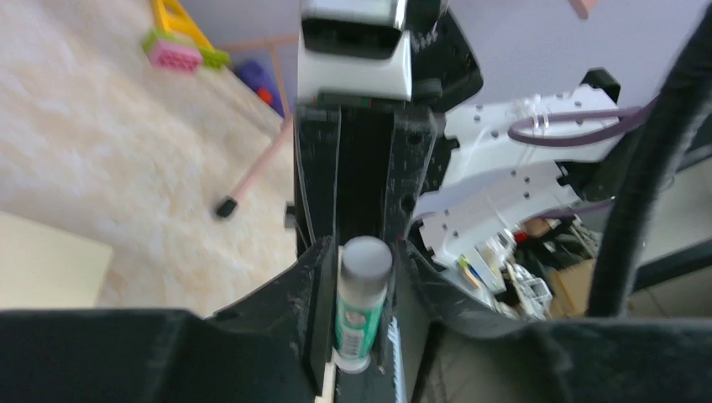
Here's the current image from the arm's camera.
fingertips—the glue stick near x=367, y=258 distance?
about 1.1 cm

